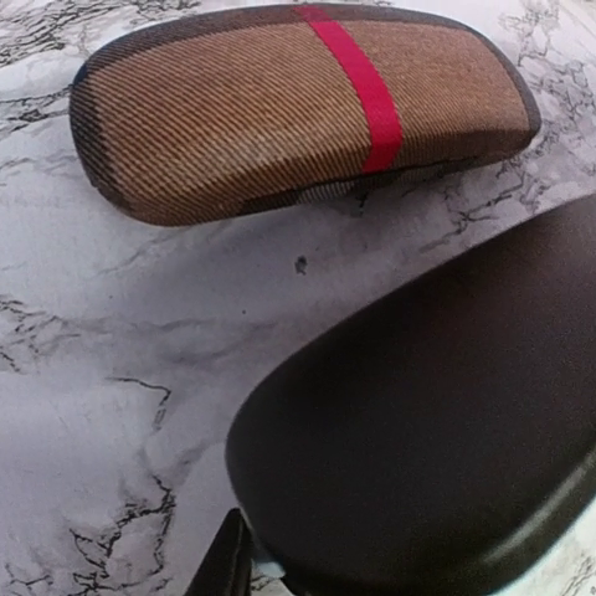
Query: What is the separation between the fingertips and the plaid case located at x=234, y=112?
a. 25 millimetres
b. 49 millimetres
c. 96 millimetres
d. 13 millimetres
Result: c
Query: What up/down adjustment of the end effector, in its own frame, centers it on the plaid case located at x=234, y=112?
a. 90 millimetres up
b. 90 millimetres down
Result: a
